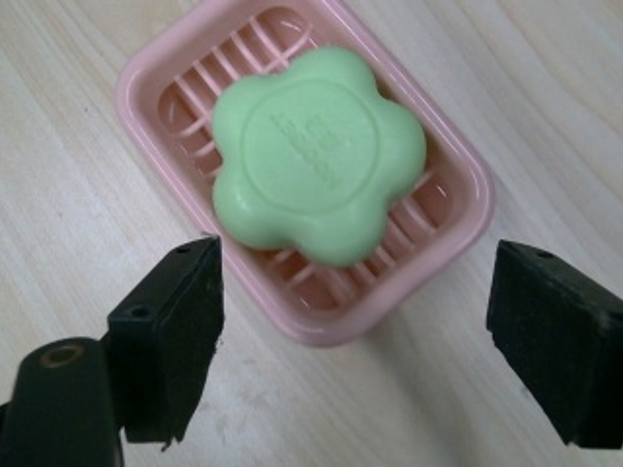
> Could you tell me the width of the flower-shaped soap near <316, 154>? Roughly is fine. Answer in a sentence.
My estimate is 58 millimetres.
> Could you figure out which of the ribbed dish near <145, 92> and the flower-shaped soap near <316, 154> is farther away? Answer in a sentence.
The ribbed dish is farther.
